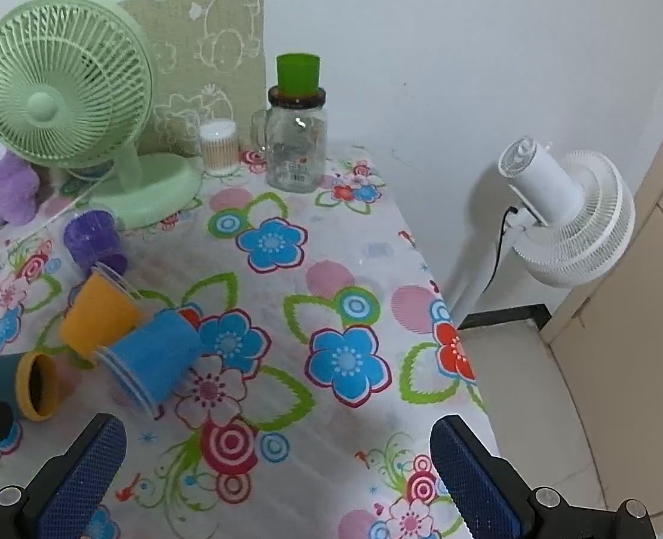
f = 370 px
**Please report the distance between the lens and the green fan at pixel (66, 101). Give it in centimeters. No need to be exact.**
26cm.

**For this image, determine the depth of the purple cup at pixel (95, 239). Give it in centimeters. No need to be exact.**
35cm.

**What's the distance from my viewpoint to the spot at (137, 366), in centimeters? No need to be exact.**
24cm.

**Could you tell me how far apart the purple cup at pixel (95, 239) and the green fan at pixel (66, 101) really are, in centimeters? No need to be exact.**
16cm.

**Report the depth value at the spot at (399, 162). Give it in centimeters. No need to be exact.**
69cm.

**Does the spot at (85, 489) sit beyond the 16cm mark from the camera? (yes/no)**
No.

